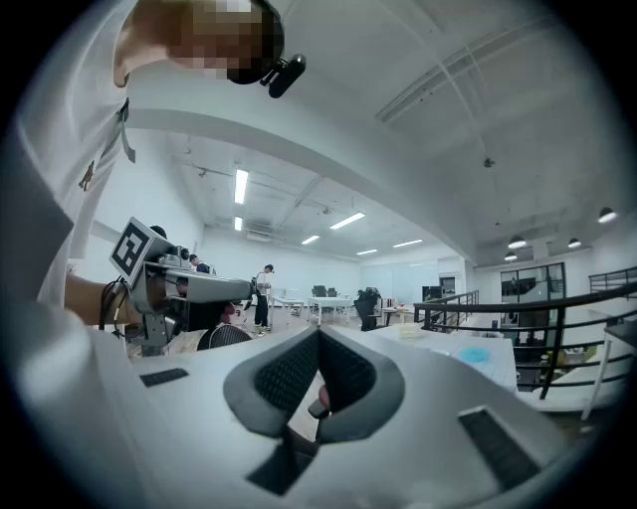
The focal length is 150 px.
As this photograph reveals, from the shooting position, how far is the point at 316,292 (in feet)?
18.79

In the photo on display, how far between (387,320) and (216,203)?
5251 mm

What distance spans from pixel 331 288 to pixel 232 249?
4.09 metres

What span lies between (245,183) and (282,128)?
1.79m

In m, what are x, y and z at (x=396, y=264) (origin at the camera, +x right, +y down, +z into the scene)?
(3.317, 0.549, 6.035)

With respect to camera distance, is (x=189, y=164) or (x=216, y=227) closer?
(x=189, y=164)

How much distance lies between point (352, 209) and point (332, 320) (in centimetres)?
356.4

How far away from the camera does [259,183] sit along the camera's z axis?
10.424ft

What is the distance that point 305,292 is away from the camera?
5.66 meters

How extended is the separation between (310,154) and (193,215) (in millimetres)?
4477

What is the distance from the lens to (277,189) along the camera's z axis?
135.21 inches

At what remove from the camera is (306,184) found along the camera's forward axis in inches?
128.56

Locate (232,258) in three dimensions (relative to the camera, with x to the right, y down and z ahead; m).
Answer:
(-3.079, 0.244, 4.944)

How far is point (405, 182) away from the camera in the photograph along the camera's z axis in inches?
64.02

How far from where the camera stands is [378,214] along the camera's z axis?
4.46 meters

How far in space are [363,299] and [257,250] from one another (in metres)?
4.17

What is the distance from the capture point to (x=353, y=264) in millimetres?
6690

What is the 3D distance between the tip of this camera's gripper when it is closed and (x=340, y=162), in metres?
1.33

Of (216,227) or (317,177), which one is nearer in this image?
(317,177)

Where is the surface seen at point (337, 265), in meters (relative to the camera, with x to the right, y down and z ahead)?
(0.805, 0.590, 6.382)

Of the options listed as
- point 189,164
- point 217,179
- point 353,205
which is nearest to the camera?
point 189,164

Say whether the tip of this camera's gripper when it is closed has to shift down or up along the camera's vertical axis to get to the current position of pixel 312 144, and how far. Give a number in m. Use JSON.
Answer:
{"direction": "up", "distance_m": 0.895}

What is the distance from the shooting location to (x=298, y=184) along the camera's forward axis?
3.27 meters

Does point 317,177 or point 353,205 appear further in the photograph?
point 353,205

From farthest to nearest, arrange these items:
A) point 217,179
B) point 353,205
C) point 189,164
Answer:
1. point 353,205
2. point 217,179
3. point 189,164

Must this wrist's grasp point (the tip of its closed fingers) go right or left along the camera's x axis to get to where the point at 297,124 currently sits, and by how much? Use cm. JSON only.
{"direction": "left", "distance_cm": 16.9}

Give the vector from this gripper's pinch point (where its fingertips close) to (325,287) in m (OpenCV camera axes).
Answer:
(0.287, 1.391, 5.888)
